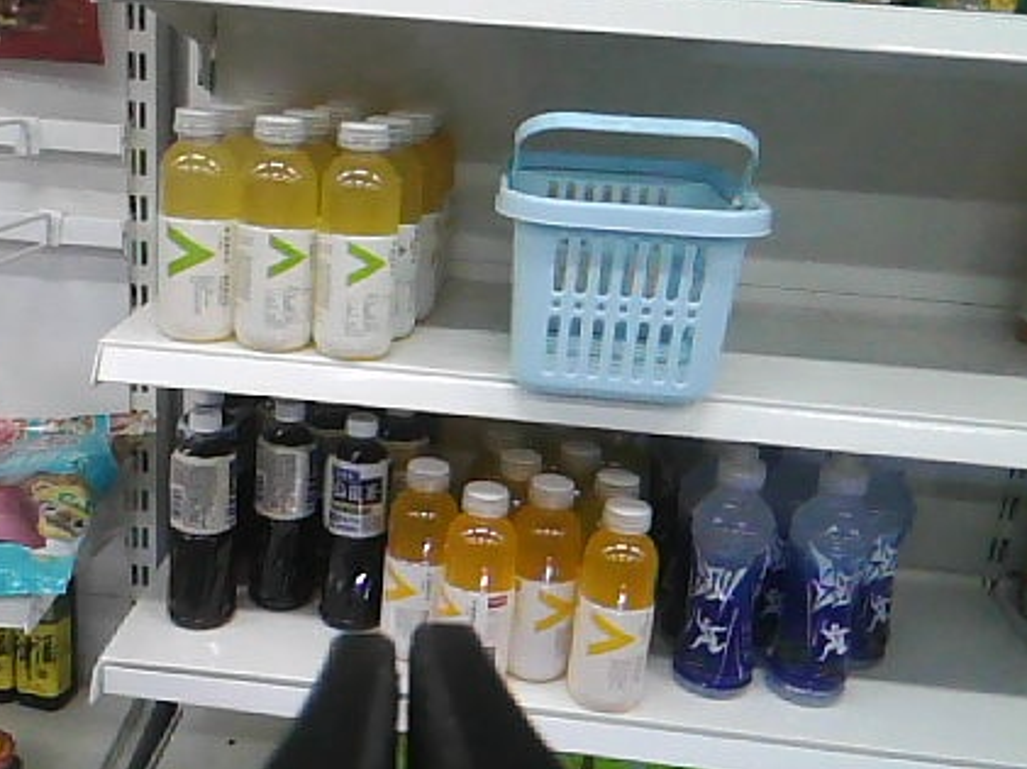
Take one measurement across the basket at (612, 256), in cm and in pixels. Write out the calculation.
Physical span ≈ 16.1 cm
Opposite edges: (515, 250), (741, 265)
Span in pixels = √((741 - 515)² + (265 - 250)²) = 226 px
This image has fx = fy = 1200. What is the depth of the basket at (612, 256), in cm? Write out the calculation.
Distance from the camera = focal length × physical span / span in pixels = 1200 × 16.1 / 226 = 85.5 cm
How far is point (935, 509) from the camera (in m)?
1.305
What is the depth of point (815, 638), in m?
1.056
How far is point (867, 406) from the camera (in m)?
0.942
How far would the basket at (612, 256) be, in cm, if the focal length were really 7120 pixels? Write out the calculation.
Distance from the camera = focal length × physical span / span in pixels = 7120 × 16.1 / 226 = 507.2 cm
